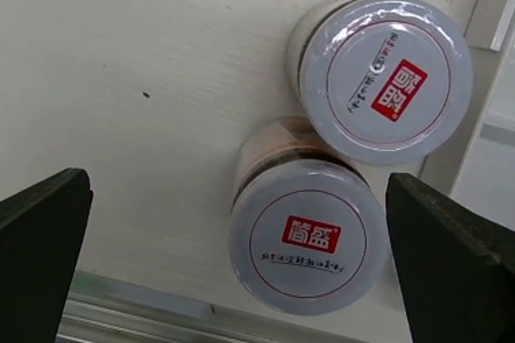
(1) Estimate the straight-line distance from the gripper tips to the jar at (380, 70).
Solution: Roughly 0.073 m
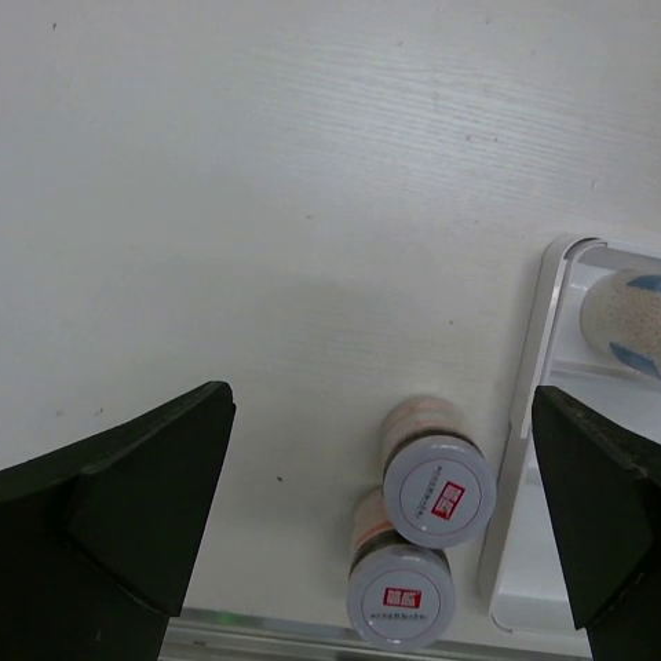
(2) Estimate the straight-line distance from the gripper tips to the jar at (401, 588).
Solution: Roughly 0.193 m
